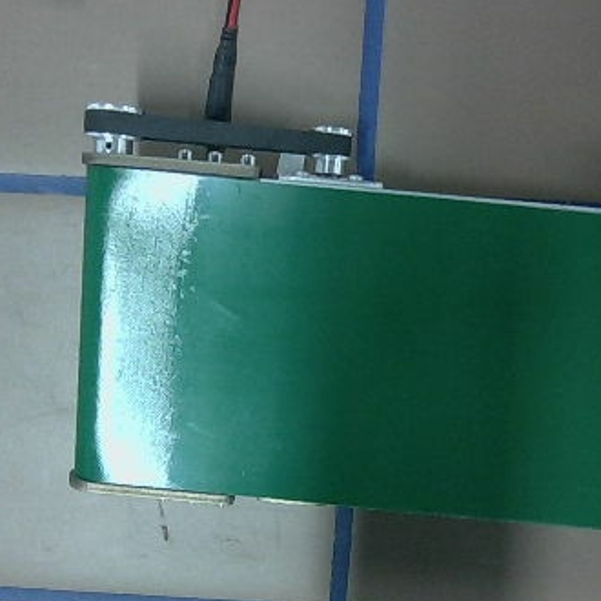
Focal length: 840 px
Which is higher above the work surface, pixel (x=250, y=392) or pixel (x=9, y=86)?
pixel (x=250, y=392)
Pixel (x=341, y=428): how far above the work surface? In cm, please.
7.2
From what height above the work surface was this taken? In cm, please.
45.9
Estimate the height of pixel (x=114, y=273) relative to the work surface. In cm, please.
7.1
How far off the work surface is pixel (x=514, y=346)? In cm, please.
7.1
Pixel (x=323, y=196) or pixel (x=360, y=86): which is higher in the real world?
pixel (x=323, y=196)
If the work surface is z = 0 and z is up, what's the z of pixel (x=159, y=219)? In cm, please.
7.1
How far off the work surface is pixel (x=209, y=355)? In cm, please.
7.1
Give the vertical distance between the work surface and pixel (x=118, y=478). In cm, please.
7.4
